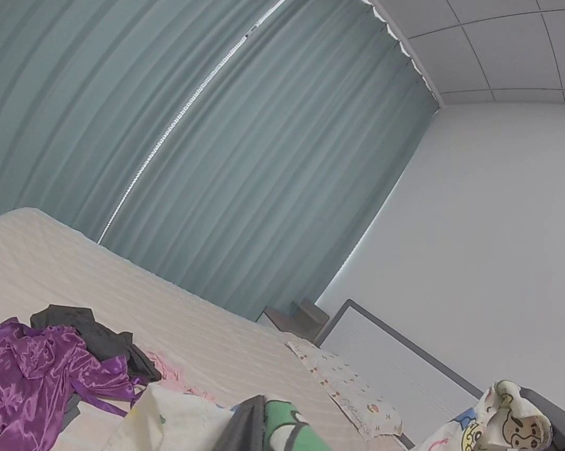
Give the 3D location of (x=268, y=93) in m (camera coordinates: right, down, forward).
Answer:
(-0.081, -0.838, 1.651)

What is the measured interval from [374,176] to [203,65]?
150.4 centimetres

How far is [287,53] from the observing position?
1644 millimetres

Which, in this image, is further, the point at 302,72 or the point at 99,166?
the point at 302,72

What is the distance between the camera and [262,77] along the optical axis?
1.612 meters

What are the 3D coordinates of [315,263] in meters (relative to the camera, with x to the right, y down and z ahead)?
(0.258, 0.295, 2.125)

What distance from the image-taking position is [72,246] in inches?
35.86

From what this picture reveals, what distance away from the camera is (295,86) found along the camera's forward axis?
1722 millimetres

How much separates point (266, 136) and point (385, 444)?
181.1 centimetres

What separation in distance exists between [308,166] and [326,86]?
582 millimetres

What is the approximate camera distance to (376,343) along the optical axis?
61.53 inches

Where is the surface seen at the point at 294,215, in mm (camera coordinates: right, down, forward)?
(82, -72, 1931)

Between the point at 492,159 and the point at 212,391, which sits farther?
the point at 492,159

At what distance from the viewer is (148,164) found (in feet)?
4.673

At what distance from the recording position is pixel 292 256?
2.010 meters

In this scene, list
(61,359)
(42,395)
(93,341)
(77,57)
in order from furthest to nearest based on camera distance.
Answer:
1. (77,57)
2. (93,341)
3. (61,359)
4. (42,395)

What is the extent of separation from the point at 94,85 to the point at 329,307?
2.154 meters

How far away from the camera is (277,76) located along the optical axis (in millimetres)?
1655

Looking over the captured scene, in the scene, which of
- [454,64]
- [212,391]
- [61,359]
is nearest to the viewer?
[61,359]

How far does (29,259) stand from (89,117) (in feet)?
3.112

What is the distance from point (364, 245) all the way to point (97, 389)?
6.743 feet

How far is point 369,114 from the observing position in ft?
6.666
